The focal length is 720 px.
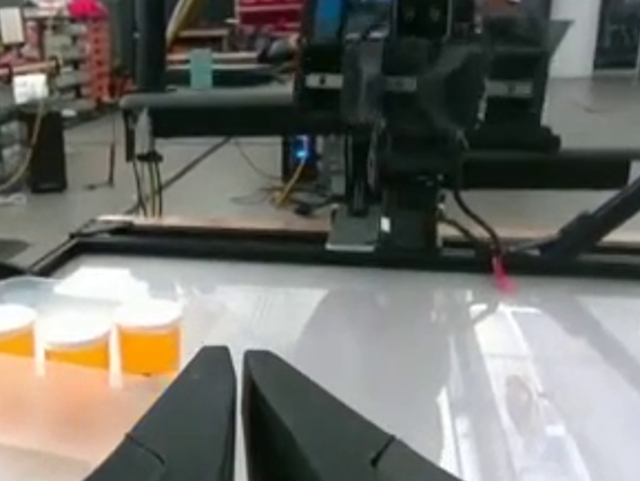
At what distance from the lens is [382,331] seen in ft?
1.688

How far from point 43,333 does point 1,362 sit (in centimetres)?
3.4

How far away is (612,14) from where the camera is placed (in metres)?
4.076

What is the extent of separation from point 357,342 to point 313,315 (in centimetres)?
4.9

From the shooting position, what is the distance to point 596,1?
13.224 feet

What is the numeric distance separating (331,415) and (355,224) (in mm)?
597

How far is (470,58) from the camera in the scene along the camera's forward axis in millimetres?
540

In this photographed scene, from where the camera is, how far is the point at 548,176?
0.748 m

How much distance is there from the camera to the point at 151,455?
68 millimetres

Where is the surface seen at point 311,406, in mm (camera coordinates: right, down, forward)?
(-1, 19, 85)

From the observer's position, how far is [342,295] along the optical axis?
0.569 m

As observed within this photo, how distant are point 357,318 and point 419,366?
0.075 meters

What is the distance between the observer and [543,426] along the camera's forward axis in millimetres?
418

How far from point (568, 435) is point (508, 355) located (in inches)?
3.24

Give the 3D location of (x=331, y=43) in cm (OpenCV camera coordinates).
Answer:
(0.6, -15.5, 58.2)

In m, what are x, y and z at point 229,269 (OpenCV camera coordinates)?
(-0.079, 0.025, 0.619)

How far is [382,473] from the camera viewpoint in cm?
6.9

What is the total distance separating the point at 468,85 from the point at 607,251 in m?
0.196
